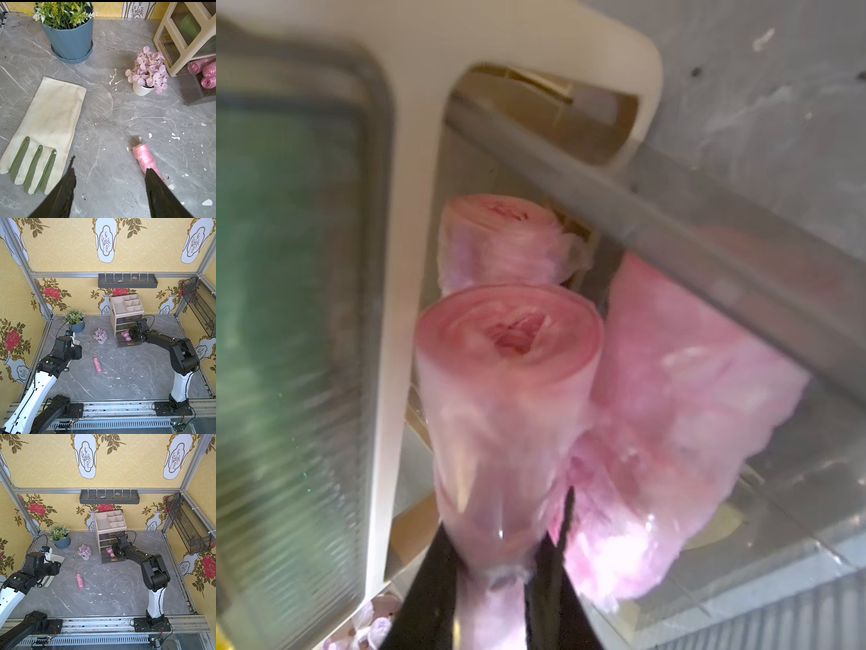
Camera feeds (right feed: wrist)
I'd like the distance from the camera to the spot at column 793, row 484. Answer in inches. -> 4.9 in
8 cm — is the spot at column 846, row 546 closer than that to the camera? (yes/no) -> No
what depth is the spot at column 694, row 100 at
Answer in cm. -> 11.0 cm
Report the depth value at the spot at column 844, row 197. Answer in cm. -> 9.9 cm
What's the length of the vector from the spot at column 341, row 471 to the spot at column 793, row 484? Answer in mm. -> 133 mm
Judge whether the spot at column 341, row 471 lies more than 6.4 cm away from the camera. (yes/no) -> Yes
